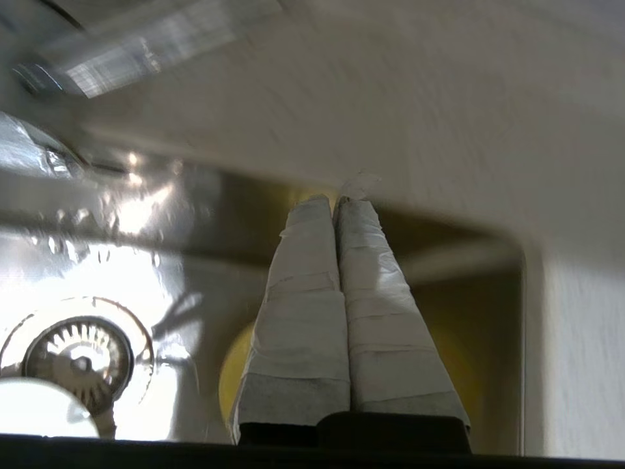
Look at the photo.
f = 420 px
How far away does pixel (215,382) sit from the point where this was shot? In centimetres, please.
37.1 centimetres

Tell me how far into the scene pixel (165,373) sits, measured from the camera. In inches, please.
14.2 inches

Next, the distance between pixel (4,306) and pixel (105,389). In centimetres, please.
10.6 centimetres

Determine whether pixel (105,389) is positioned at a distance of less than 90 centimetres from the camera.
yes

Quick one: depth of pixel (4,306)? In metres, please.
0.324 metres

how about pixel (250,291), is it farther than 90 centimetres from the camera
no

